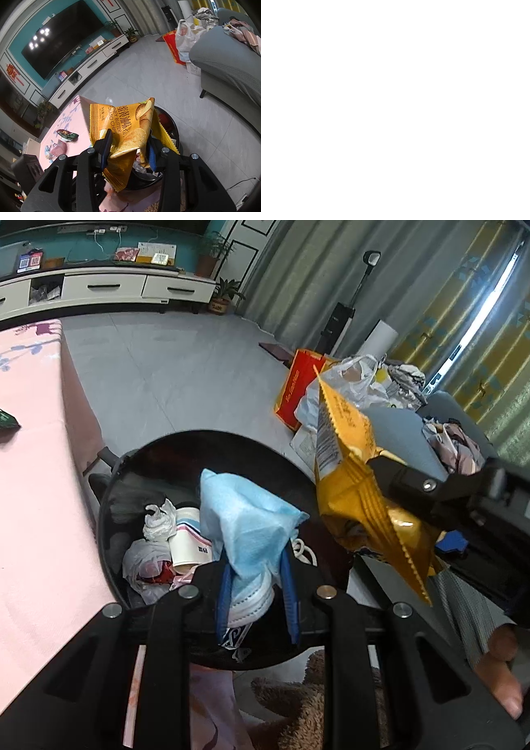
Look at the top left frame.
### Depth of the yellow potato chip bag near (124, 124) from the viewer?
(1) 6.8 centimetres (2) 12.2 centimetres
(2)

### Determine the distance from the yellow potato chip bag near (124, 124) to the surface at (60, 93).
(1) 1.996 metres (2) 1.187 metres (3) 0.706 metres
(1)

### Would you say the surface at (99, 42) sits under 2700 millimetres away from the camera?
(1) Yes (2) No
(1)

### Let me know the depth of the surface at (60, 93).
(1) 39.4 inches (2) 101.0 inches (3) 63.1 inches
(3)

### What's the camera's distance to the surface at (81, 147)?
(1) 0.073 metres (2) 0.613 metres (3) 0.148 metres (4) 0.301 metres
(4)

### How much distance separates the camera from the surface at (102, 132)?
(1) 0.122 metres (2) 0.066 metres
(1)

